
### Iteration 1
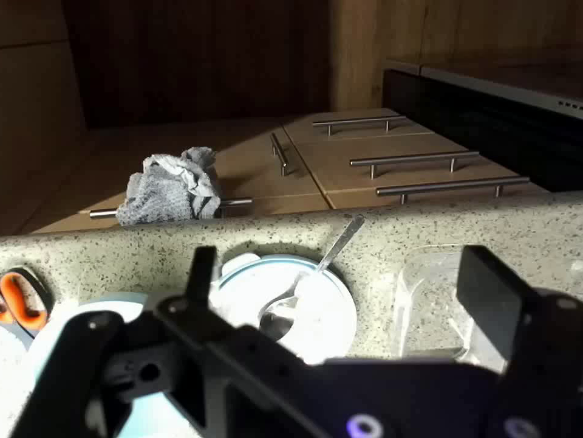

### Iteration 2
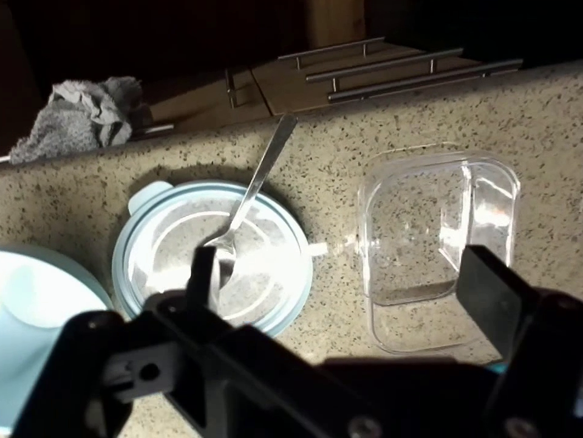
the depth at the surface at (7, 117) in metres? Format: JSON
{"value_m": 0.86}

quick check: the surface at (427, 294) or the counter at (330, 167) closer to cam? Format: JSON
{"value": "counter at (330, 167)"}

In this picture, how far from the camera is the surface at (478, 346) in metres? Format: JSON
{"value_m": 0.52}

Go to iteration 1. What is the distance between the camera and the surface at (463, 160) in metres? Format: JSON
{"value_m": 0.77}

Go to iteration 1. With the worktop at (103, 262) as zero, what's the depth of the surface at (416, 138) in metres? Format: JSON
{"value_m": 0.47}

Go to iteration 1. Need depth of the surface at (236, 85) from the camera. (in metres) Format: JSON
{"value_m": 1.24}

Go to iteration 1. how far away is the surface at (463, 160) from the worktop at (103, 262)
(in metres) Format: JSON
{"value_m": 0.59}

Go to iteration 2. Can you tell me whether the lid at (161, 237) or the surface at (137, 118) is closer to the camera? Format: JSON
{"value": "lid at (161, 237)"}

